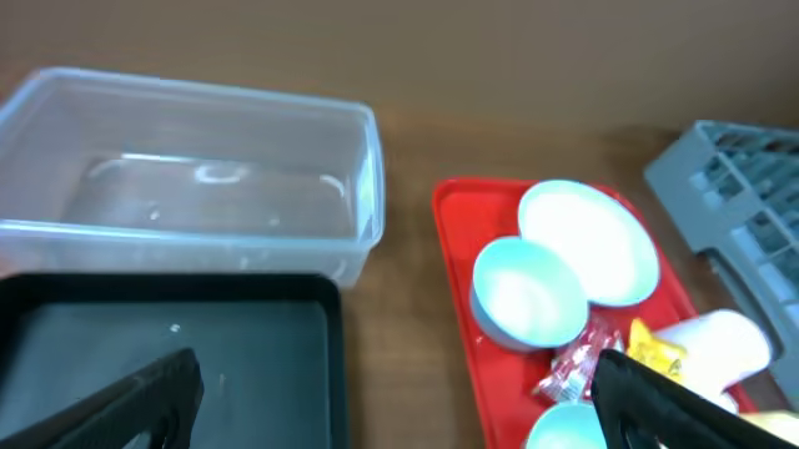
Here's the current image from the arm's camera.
Question: teleop check: sideways distance from claw to the black tub located at (162,337)?
a. right by 0.200 m
b. left by 0.200 m
Answer: b

Question: 0.1 m forward along the gripper axis — would that still leave it short of the black tub located at (162,337)?
a. Yes
b. No
Answer: a

